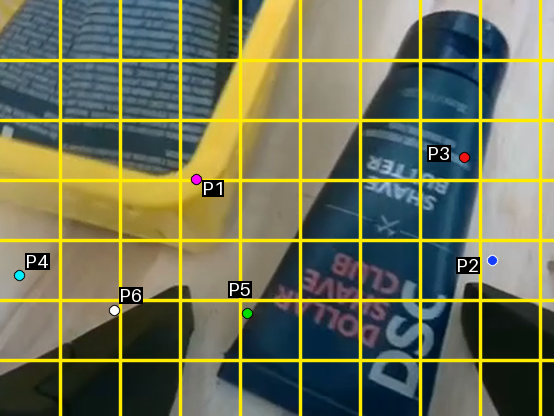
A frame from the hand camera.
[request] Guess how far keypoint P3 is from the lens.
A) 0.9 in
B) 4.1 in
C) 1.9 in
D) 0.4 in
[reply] B
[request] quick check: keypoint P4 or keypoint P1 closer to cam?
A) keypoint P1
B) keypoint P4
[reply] A
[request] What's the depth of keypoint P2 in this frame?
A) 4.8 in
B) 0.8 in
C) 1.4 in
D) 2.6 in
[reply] A
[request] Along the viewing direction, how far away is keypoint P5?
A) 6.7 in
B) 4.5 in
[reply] B
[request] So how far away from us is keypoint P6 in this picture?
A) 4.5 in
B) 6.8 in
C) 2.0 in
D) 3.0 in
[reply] A
